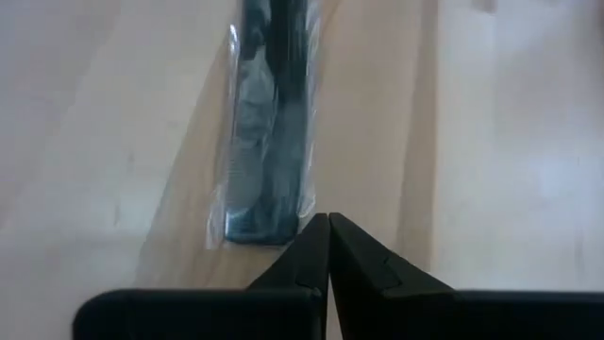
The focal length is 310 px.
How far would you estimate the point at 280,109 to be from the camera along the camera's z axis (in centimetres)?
12.8

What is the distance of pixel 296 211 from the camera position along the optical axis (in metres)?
0.119

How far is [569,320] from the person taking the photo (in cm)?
3.5

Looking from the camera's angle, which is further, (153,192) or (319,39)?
(319,39)

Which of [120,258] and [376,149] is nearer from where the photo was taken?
[120,258]

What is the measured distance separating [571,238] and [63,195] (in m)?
0.213

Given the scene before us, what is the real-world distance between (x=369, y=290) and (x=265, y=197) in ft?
0.210

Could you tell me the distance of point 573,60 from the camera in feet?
0.576

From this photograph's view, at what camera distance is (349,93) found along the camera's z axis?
13.9 centimetres

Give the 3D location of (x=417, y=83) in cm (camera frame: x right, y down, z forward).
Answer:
(5.5, -4.4, 14.8)

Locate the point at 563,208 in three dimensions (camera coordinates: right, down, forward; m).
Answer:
(0.125, 0.017, 0.146)

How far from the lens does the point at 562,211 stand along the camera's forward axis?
0.145 meters

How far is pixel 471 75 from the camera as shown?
0.157 m

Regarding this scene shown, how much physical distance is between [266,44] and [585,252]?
0.175 metres

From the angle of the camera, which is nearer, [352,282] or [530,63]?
[352,282]

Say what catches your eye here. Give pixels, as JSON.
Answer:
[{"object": "clear wrapper", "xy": [296, 223]}]

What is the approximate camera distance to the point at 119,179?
11.0 centimetres

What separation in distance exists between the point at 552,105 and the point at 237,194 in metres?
0.172
